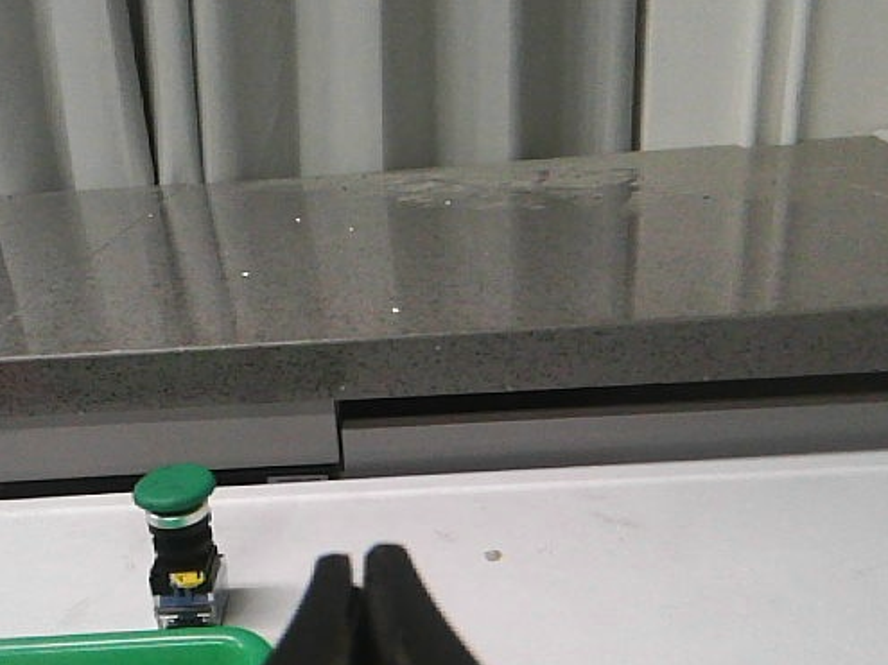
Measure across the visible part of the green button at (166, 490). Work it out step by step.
Real size ~ 3.7 cm
Edge pixels: (133, 495), (213, 484)
Size in the image = sqrt((213 - 133)**2 + (495 - 484)**2) = 81 px
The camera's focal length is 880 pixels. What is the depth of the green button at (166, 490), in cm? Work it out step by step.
Distance from the camera = focal length * real size / size in the image = 880 * 3.7 / 81 = 40.2 cm
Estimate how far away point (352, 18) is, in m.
1.057
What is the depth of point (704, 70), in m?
1.043
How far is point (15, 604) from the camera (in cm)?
46.7
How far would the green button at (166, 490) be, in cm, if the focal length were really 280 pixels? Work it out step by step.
Distance from the camera = focal length * real size / size in the image = 280 * 3.7 / 81 = 12.8 cm
